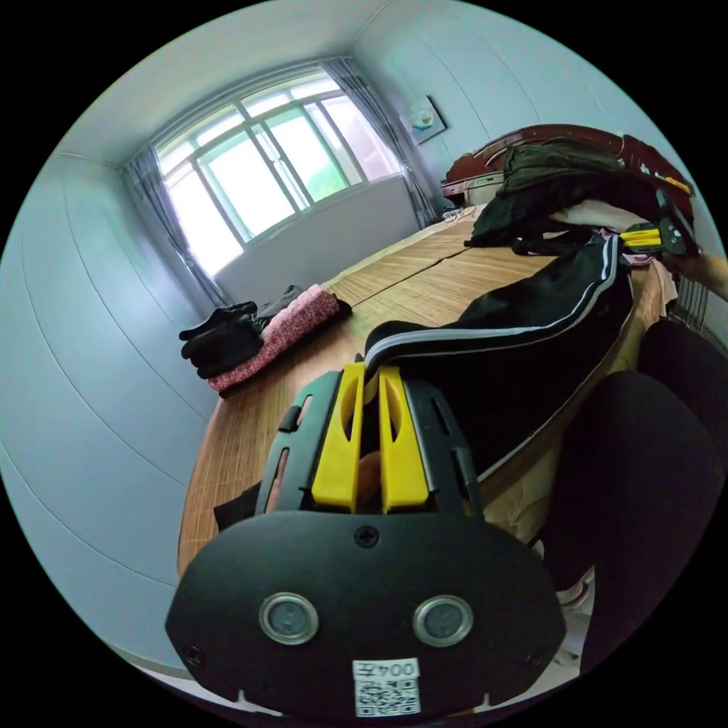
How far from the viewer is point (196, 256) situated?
1.92 meters

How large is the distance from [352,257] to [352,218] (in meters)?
0.52

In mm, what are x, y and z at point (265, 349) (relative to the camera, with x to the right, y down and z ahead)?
(-404, -88, 800)

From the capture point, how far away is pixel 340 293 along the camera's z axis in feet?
3.99

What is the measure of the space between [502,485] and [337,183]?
3223 millimetres

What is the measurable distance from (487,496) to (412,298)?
2.219 feet

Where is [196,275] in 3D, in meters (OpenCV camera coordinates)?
(-2.089, -1.173, 1.974)

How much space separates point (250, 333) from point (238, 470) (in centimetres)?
51.8

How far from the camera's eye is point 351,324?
2.673 feet

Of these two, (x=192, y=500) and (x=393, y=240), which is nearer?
(x=192, y=500)

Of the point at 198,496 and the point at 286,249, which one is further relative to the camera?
the point at 286,249

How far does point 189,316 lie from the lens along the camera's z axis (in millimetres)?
1923

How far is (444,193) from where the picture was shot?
2012 mm

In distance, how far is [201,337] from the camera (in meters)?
0.64

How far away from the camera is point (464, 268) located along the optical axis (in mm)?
763

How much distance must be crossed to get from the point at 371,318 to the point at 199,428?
162.7 cm

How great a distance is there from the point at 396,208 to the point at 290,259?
155.8 cm

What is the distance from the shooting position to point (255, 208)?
1987 mm

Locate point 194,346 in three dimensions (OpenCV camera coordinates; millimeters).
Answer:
(-639, -90, 642)

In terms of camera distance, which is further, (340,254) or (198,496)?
(340,254)

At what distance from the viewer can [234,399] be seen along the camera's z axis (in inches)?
30.32

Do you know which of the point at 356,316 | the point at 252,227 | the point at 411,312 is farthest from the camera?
the point at 252,227

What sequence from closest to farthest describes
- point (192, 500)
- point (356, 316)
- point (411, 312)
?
1. point (192, 500)
2. point (411, 312)
3. point (356, 316)
